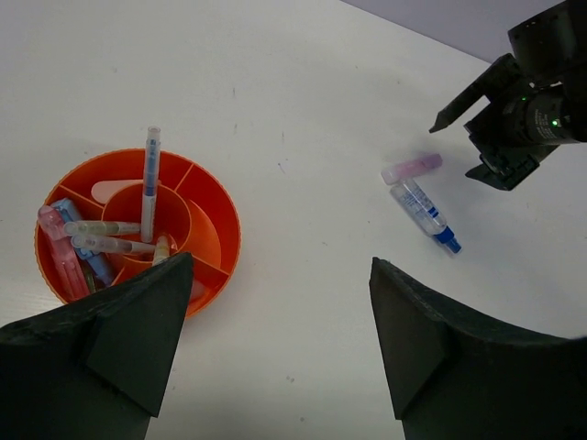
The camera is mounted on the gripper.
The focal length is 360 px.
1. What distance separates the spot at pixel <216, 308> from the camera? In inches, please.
Roughly 14.7 in from the viewpoint.
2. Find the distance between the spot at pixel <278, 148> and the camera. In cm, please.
I'd say 46.9 cm.
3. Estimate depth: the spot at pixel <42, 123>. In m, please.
Looks like 0.370 m.
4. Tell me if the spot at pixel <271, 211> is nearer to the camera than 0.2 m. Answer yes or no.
No.
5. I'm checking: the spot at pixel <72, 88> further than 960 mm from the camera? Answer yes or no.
No.
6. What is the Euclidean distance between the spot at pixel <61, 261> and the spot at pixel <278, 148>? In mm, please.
I get 286 mm.
